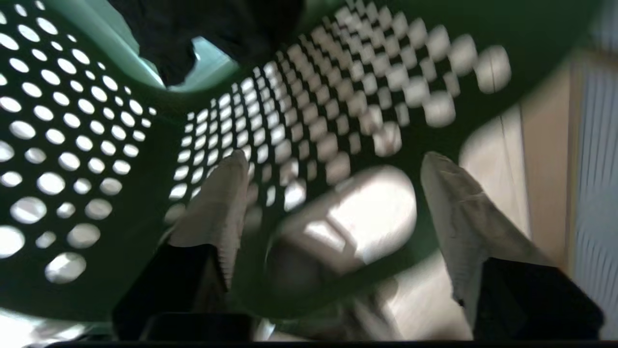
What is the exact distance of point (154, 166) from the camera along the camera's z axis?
37.0cm

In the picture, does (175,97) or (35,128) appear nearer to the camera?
(35,128)

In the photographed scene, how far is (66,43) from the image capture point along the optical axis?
0.349 m

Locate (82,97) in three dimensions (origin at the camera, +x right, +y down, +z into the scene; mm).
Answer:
(-255, -88, 340)

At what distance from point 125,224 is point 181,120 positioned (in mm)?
187

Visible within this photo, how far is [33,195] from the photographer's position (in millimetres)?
252

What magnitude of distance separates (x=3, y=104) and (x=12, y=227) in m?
0.117

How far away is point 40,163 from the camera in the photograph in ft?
0.887

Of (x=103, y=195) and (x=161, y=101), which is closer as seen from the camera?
(x=103, y=195)

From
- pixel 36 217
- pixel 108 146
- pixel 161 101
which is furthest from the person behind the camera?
pixel 161 101

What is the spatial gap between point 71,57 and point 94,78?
2.9cm

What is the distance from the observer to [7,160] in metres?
0.250

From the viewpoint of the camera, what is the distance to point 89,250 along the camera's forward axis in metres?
0.260

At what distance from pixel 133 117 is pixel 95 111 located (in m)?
0.051

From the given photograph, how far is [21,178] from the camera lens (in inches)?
9.91

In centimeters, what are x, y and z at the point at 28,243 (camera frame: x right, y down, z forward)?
(-21.4, 5.1, 23.1)

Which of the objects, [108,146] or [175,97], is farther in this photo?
[175,97]

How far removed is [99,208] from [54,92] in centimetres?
13.2

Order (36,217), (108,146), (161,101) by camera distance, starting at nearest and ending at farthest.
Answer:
(36,217) → (108,146) → (161,101)

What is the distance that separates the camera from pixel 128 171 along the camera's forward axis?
34.6 centimetres

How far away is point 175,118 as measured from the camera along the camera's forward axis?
0.437 meters

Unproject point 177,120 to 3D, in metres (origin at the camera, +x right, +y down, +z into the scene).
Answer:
(-0.191, -0.079, 0.436)

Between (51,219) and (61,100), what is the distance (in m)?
0.136
